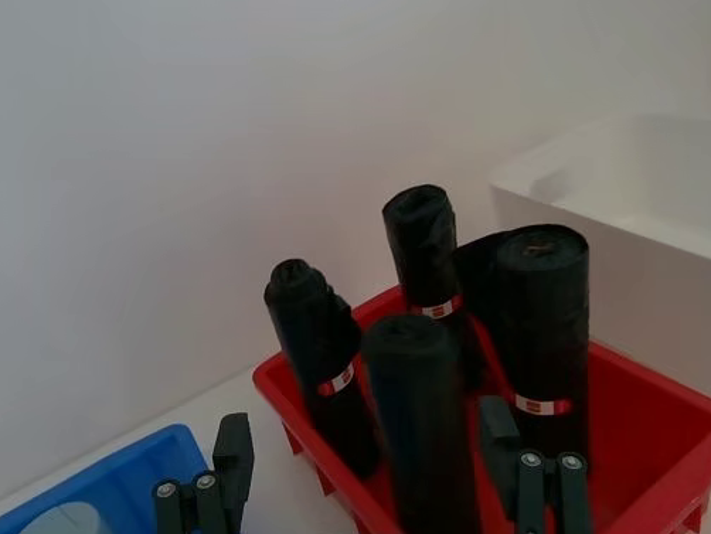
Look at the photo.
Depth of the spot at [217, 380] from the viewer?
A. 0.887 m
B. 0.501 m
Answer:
B
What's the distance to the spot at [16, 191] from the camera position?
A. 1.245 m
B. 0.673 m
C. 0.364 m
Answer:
C
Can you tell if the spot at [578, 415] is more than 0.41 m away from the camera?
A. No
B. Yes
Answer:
A
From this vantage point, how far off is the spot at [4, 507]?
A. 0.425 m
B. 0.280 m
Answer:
A
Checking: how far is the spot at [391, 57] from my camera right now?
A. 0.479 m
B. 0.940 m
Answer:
A
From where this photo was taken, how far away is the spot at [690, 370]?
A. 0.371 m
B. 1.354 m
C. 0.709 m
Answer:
A
